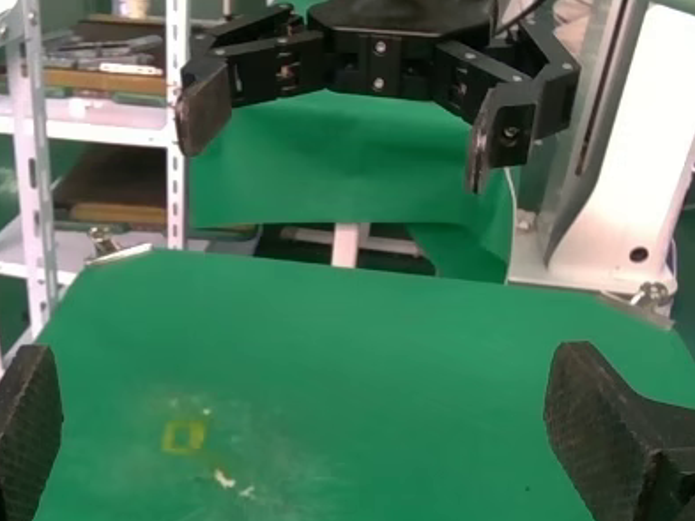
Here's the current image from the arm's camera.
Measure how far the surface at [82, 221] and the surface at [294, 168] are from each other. They're about 2.1 feet apart.
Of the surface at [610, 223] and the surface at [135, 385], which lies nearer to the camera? The surface at [135, 385] is closer to the camera.
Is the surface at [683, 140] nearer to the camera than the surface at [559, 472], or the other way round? The surface at [559, 472], it seems.
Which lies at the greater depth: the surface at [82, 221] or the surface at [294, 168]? The surface at [82, 221].
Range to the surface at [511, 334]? I'd estimate 2.5 feet.
